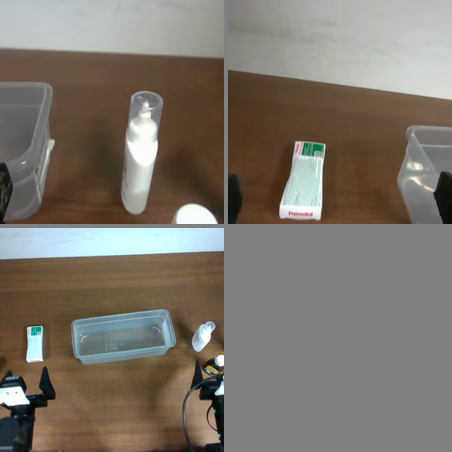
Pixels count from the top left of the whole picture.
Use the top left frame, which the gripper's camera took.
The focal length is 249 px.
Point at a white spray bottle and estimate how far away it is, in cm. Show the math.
Location: (141, 154)
Opposite edges: (124, 151), (156, 154)
Apparent size = √((156 - 124)² + (154 - 151)²) = 32 px
Actual size ≈ 3.0 cm
Depth = focal length × actual size / apparent size = 249 × 3.0 / 32 = 23.3 cm
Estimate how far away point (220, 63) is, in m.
0.616
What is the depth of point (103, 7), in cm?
57.0
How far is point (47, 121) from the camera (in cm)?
26.9
